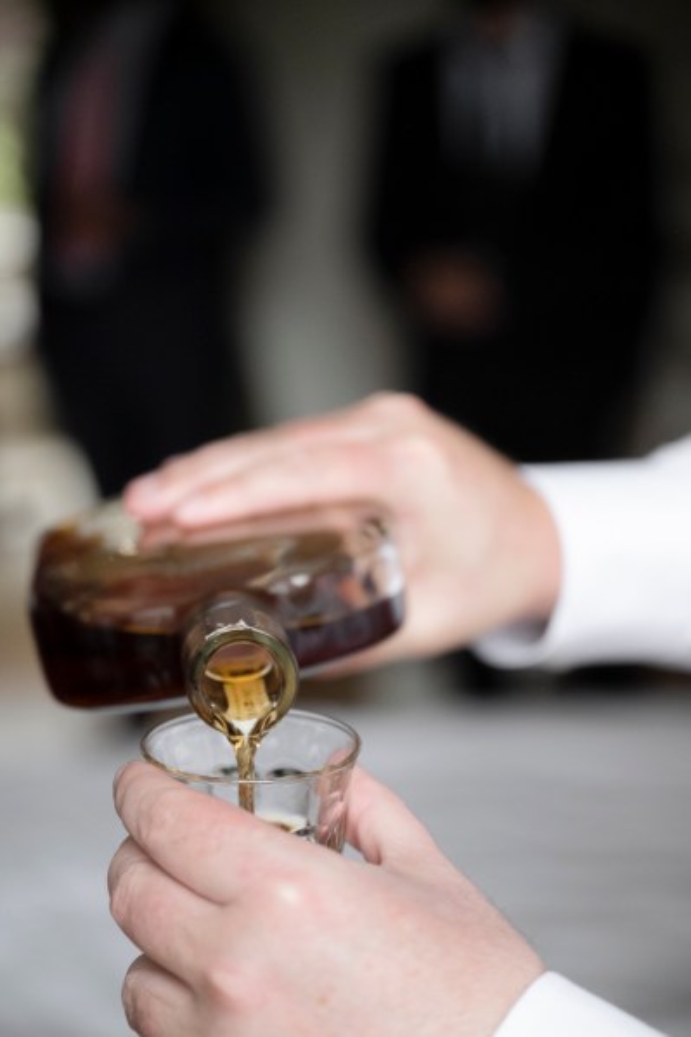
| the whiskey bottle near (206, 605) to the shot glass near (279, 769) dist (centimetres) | 7.5 |
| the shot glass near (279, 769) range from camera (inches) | 18.9 |
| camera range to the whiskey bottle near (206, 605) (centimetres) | 54.3 |
